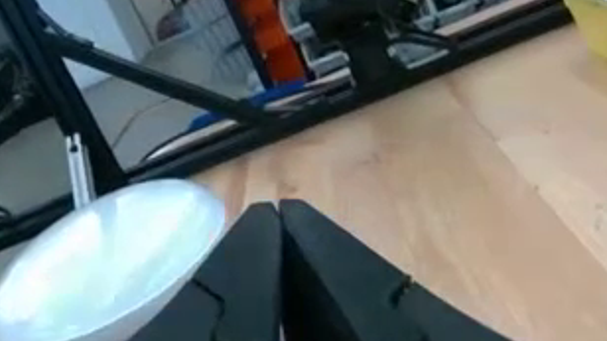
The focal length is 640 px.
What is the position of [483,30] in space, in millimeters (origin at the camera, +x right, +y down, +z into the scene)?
(213, -170, 793)

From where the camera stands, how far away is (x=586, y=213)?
43.0 cm

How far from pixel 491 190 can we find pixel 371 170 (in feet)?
0.432

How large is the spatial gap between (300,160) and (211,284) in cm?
62.7

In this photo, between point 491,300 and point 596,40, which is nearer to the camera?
point 491,300

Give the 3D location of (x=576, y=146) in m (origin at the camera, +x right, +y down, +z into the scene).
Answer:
(0.199, -0.019, 0.505)

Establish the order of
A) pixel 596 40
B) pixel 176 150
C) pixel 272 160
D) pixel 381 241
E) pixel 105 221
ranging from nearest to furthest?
1. pixel 105 221
2. pixel 381 241
3. pixel 596 40
4. pixel 272 160
5. pixel 176 150

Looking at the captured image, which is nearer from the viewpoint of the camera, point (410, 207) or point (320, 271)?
point (320, 271)

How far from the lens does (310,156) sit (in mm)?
698

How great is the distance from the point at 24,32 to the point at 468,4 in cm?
186.8

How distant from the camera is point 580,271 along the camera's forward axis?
1.267 feet

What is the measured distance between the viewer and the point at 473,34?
2.603 feet

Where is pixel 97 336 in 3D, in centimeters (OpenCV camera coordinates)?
(-6.0, 4.8, 18.3)

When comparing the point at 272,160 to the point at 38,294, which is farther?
the point at 272,160

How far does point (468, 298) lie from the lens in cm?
40.1

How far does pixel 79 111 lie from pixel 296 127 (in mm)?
268

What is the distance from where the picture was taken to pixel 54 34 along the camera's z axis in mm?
719

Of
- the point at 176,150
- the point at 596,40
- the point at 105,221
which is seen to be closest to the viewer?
the point at 105,221

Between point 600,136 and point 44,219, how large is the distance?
0.658m

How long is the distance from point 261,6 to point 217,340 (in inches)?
110.31

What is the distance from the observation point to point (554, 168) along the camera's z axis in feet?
1.606

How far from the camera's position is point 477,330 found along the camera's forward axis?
0.068 meters

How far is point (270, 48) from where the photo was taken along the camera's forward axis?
2.830 m
